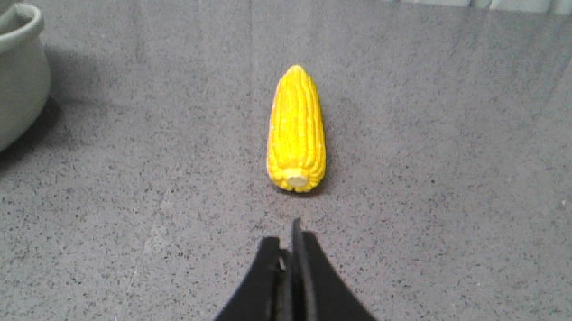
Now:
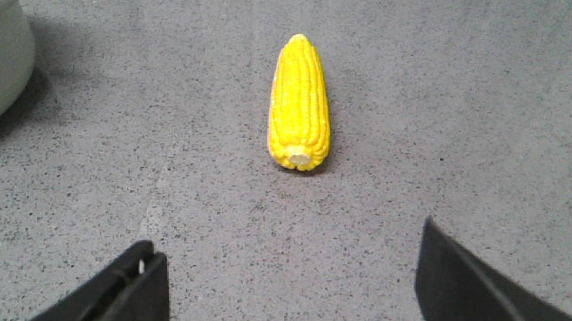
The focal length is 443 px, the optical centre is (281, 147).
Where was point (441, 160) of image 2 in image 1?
[432, 182]
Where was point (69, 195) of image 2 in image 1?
[77, 216]
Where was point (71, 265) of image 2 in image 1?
[79, 282]
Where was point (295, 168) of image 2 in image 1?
[293, 189]
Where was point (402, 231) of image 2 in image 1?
[396, 249]
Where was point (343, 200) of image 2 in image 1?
[339, 220]
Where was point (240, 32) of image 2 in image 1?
[240, 64]
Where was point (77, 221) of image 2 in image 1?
[84, 240]
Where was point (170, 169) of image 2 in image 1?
[173, 191]
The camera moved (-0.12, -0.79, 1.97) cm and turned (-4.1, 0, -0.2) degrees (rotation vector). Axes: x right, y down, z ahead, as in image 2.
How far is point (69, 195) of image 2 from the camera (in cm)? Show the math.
In image 1: (77, 216)
Lens distortion: small
With the camera's turn undone = (77, 216) rotated by (4.1, 0, 0.2) degrees = (79, 183)
Disparity in y = 183 - 195 = -12 px
Pixels from centre = 183 - 147 = 36 px
Depth = (focal length * move down - pixels from centre * move ahead) / disparity = (443 * (-0.79) - 36 * 1.97) / (-12) = (-349.97 - 70.92) / (-12) = -420.89 / (-12) = 35.1 cm
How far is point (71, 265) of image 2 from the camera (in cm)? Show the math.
In image 1: (79, 282)
Lens distortion: small
With the camera's turn undone = (79, 282) rotated by (4.1, 0, 0.2) degrees = (82, 247)
Disparity in y = 247 - 265 = -18 px
Pixels from centre = 247 - 147 = 100 px
Depth = (focal length * move down - pixels from centre * move ahead) / disparity = (443 * (-0.79) - 100 * 1.97) / (-18) = (-349.97 - 197) / (-18) = -546.97 / (-18) = 30.4 cm
